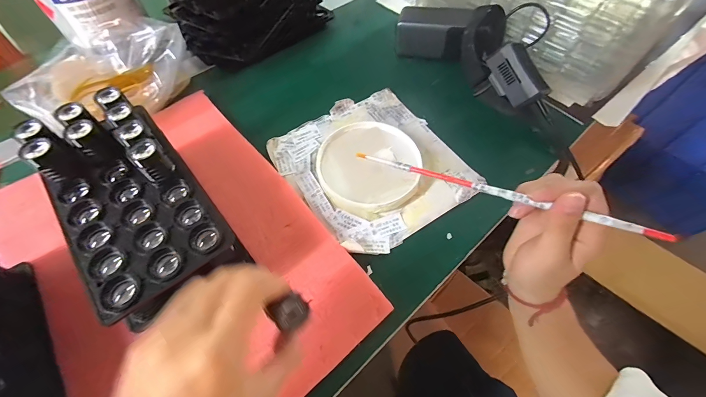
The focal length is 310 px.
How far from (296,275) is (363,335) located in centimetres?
8.2

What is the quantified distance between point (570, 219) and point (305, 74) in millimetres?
451

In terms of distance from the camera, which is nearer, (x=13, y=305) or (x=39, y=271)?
(x=13, y=305)

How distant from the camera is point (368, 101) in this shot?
42.6cm

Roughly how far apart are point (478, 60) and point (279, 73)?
0.317 m

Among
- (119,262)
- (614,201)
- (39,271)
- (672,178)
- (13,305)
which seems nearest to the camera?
(119,262)

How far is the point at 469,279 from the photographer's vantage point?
0.741 m

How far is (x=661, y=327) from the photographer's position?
2.287 feet

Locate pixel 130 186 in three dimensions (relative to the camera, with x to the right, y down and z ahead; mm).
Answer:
(-190, -10, 261)

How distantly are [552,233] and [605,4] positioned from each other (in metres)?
0.313

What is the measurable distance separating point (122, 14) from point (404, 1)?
44.5cm

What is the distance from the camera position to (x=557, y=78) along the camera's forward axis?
0.432 meters

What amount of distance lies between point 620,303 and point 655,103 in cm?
74.3

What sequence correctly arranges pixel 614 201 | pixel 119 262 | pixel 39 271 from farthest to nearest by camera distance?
pixel 614 201, pixel 39 271, pixel 119 262

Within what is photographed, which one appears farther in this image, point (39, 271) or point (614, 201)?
point (614, 201)

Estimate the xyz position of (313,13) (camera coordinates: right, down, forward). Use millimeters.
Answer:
(-67, -312, 514)

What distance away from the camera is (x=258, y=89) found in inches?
20.61

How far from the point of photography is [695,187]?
117.1 centimetres

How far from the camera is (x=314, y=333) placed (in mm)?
269

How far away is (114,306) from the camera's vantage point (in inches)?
8.30

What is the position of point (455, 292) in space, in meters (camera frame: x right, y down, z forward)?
(0.238, 0.217, 0.708)

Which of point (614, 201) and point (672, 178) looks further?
point (614, 201)

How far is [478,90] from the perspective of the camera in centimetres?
43.5
